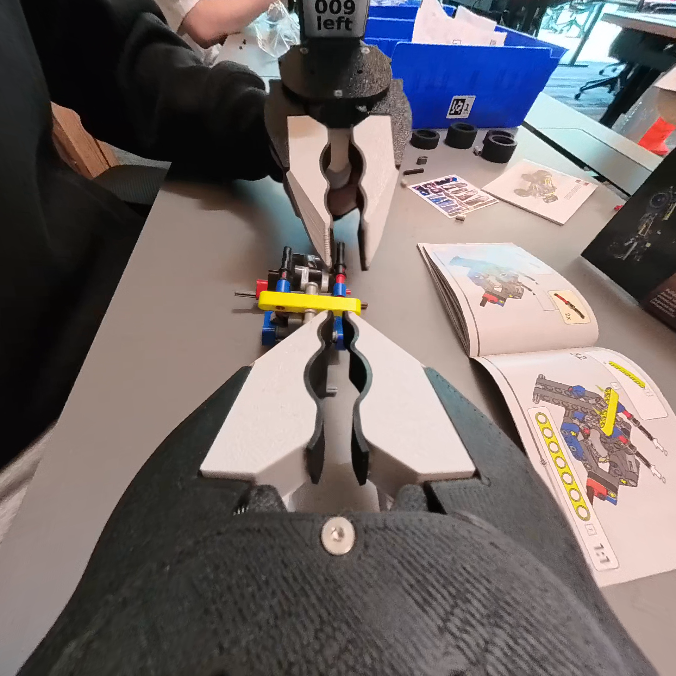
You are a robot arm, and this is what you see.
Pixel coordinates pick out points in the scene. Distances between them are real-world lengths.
> Estimate the distance that separates pixel [161, 317] and pixel [453, 129]. Use a full sentence.
The distance separating pixel [161, 317] and pixel [453, 129] is roughly 483 mm.
> Guess how far pixel [161, 317] is from the lens. Use a full sentence.
The distance between the lens and pixel [161, 317] is 217 mm.
> From this vantage point, how far off is pixel [234, 220]? Use a full sentence.
Pixel [234, 220] is at a depth of 296 mm.
> How far is pixel [60, 621] from me, looking through this camera? Use a full sentence.
Looking through the camera, pixel [60, 621] is about 44 mm away.
